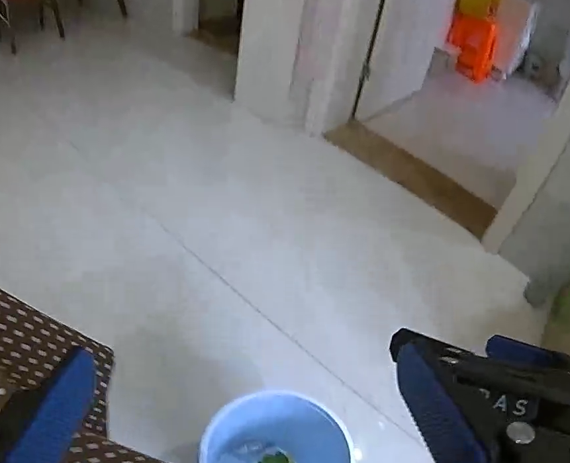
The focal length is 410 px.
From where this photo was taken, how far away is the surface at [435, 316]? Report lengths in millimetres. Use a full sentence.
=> The range from the camera to the surface at [435, 316] is 1101 millimetres.
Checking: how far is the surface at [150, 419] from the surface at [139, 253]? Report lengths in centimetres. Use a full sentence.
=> The vector from the surface at [150, 419] to the surface at [139, 253] has a length of 47.7 centimetres.
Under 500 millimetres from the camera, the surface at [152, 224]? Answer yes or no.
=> No
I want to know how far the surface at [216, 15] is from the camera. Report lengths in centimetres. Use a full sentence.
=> In this image, the depth of the surface at [216, 15] is roughly 280.6 centimetres.
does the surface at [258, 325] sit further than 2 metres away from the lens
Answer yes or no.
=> No
